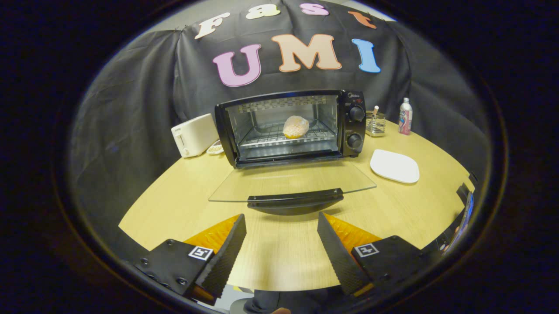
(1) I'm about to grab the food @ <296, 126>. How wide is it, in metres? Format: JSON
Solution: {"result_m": 0.058}
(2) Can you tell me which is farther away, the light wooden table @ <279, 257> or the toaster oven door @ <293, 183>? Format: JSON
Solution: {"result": "toaster oven door"}
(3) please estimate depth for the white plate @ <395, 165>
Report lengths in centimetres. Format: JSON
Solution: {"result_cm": 28.3}
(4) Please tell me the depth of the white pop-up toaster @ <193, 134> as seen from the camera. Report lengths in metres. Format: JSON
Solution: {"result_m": 0.479}
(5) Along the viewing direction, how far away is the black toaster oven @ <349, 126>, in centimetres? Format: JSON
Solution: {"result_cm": 29.1}
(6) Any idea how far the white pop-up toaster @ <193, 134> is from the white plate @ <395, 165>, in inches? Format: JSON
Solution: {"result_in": 26.8}
